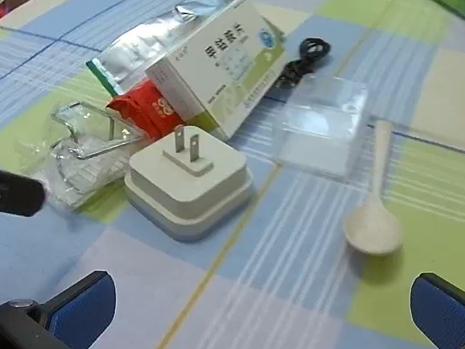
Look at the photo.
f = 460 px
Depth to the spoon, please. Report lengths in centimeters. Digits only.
26.2
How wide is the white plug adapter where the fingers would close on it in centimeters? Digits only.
6.5
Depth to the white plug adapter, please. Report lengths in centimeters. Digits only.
25.7
